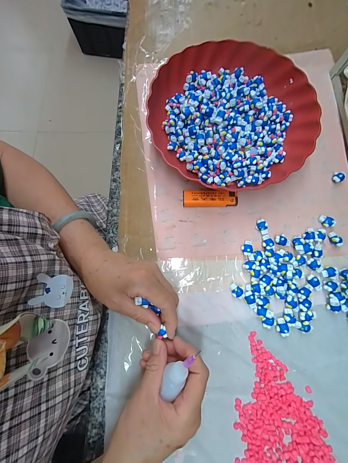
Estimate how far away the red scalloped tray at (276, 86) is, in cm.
31.1
